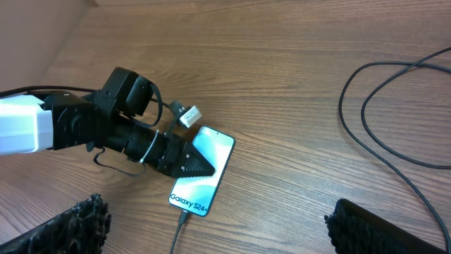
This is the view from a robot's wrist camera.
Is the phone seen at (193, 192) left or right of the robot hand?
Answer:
Left.
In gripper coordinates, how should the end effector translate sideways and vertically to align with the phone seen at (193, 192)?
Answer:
0.059 m to the left and 0.223 m down.
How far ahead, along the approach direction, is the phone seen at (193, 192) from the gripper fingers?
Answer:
Approximately 0.268 m.
